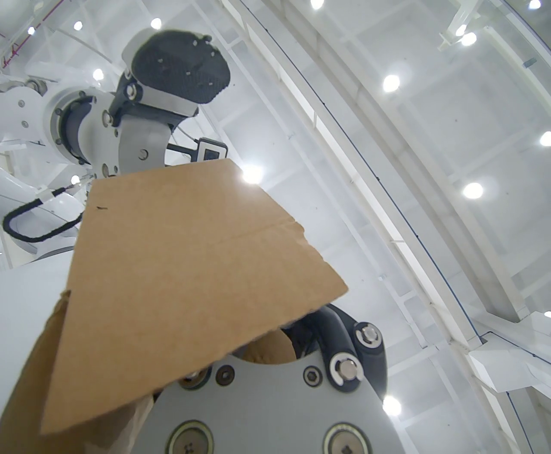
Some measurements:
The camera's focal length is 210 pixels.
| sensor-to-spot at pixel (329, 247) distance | 17.7 ft |
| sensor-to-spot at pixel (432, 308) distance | 14.1 ft |
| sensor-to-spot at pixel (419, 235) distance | 14.1 ft |
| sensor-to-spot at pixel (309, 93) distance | 13.9 ft |
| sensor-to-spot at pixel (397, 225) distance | 13.3 ft |
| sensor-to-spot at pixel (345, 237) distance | 17.3 ft |
